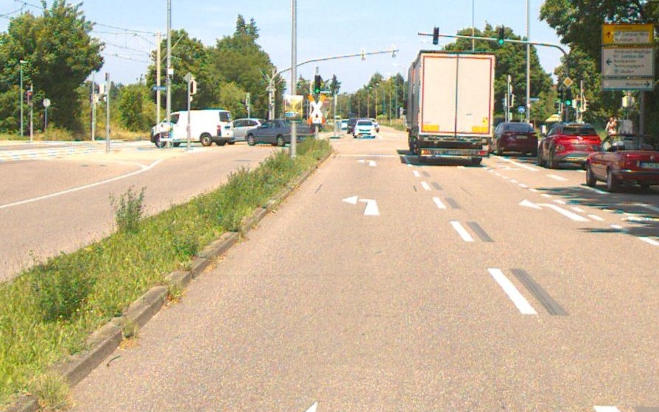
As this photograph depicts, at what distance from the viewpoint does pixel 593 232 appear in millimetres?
17105

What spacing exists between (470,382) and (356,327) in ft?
6.31

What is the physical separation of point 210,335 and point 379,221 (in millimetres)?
9950

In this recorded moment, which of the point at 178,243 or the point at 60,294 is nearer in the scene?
the point at 60,294

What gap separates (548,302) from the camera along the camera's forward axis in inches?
407

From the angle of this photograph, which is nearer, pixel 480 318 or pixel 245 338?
pixel 245 338

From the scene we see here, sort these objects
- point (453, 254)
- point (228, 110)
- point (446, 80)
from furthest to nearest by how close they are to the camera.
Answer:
point (228, 110) → point (446, 80) → point (453, 254)

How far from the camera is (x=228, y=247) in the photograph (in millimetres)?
14005

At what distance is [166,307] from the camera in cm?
971

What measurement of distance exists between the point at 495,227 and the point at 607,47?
1399 inches

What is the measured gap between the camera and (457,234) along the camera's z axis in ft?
54.3

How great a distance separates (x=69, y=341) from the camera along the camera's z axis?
765 cm

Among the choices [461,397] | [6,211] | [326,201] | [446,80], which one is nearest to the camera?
[461,397]

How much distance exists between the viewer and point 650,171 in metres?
27.0

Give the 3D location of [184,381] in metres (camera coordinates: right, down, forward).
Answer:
(-0.85, 0.99, 7.15)

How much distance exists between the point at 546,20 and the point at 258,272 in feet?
150

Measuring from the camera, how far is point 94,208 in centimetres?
2098

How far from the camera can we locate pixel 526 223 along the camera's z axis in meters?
18.3

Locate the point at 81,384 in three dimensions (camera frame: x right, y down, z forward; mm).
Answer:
(-1417, 968, 6959)

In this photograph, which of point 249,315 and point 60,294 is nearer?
point 60,294

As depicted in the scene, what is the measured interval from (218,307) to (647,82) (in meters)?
44.1

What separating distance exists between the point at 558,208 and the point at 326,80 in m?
32.1

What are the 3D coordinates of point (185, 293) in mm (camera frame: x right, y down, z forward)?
(-1220, 713, 10281)
